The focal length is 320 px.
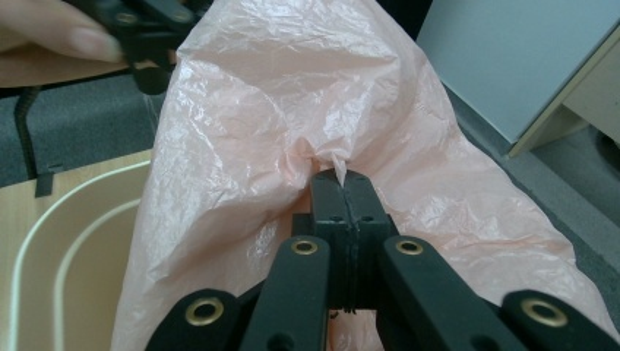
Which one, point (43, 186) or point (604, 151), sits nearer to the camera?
point (43, 186)

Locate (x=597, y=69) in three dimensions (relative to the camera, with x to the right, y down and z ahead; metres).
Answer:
(0.998, -0.370, 1.089)

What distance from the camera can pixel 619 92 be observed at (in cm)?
105.9

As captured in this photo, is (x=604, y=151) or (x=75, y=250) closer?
(x=75, y=250)

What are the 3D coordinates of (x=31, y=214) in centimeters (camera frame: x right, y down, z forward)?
(-38.9, 5.3, 44.2)

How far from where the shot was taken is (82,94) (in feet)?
4.788

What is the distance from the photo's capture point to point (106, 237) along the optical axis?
153 millimetres

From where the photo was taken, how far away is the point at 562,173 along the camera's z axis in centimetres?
142.2

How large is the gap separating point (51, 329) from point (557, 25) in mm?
1522

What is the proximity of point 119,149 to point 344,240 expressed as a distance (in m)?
1.432

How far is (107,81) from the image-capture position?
5.032ft

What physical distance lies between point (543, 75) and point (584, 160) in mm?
576

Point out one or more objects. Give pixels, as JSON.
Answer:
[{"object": "bag", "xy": [293, 88]}]

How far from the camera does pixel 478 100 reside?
4.922ft

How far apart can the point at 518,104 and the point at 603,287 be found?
744 millimetres

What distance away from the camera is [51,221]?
0.414 feet

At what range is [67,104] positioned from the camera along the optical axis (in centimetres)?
141.1

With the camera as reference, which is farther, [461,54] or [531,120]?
[461,54]
